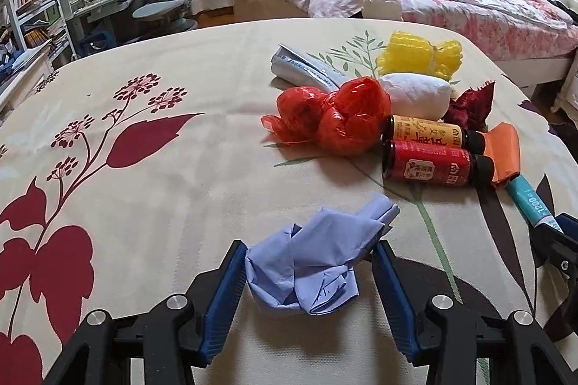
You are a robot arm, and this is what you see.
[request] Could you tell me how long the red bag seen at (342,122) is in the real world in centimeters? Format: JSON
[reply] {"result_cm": 8.0}
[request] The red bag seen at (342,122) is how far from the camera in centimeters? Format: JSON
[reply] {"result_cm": 15.8}
